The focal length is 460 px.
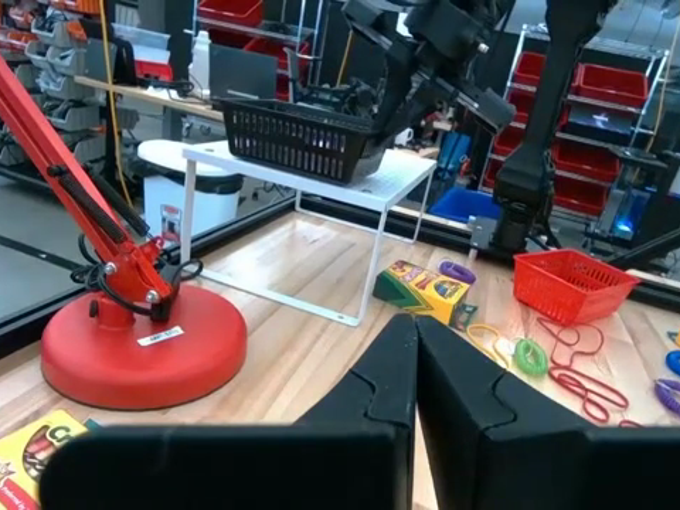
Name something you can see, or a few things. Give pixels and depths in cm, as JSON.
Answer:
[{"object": "small white stand", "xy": [367, 194], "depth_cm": 42.3}]

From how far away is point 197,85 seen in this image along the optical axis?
246.3 centimetres

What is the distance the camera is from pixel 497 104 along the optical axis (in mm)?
400

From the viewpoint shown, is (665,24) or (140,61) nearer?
(140,61)

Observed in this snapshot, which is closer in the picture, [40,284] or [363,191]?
[363,191]

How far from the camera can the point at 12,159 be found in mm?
2820

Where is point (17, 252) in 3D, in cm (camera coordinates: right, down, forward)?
(-145.5, -0.9, 217.1)

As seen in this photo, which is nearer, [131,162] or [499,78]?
[131,162]

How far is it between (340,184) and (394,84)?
0.342ft

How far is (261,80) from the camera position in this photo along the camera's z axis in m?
2.34

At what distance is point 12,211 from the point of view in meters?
2.60

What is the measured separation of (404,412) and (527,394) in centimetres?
1.9

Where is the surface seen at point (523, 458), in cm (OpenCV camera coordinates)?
(1.9, 2.1, 4.5)

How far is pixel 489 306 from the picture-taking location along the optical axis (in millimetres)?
571

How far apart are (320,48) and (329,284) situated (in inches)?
180.47

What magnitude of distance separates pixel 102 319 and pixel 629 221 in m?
3.98

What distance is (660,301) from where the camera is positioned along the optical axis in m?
0.67

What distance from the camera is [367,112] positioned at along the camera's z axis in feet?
7.38
